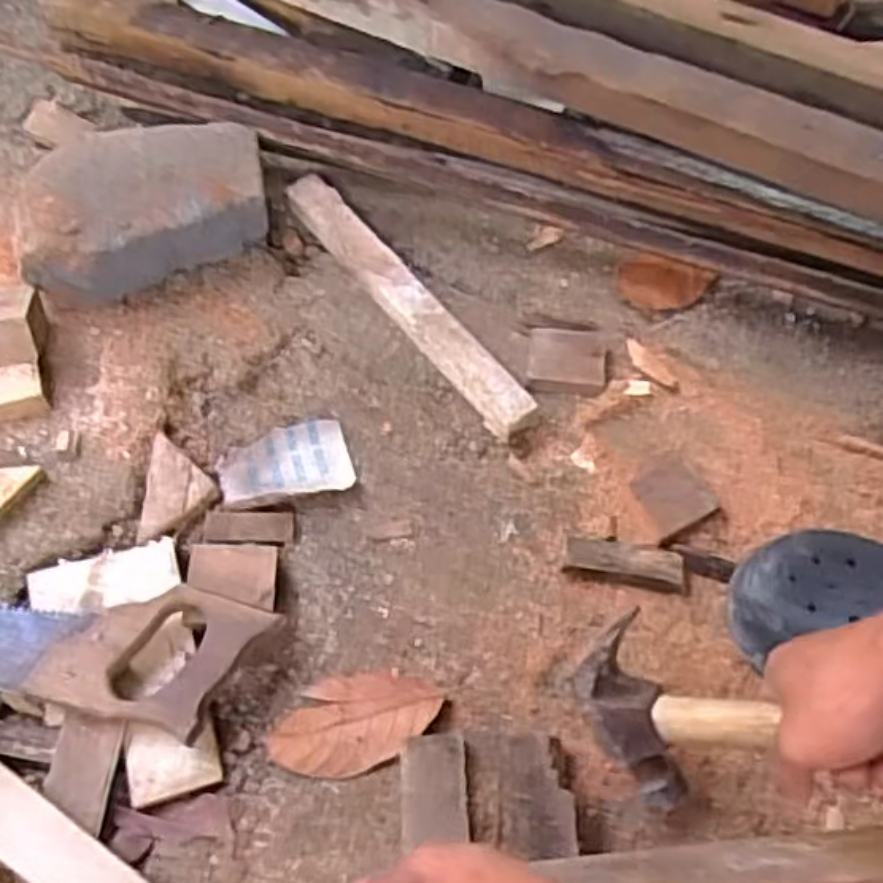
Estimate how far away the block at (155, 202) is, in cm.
77.0
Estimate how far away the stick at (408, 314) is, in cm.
75.5
